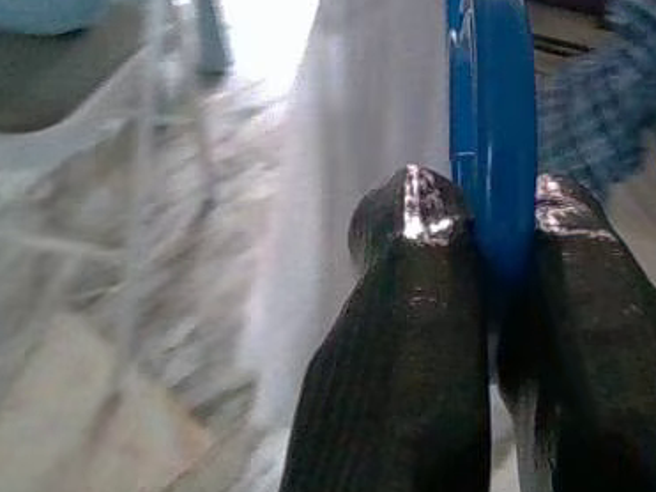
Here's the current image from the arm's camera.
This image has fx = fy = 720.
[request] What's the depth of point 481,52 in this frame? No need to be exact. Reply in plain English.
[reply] Close to 0.08 meters.
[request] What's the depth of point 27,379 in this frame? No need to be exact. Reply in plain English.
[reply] Close to 1.02 meters.
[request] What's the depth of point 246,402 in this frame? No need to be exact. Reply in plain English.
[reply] Close to 1.03 meters.
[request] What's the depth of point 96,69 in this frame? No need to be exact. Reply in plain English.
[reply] Close to 0.89 meters.
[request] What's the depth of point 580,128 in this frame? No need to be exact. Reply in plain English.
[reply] Close to 0.50 meters.
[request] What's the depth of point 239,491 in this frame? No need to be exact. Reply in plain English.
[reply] Close to 0.94 meters.
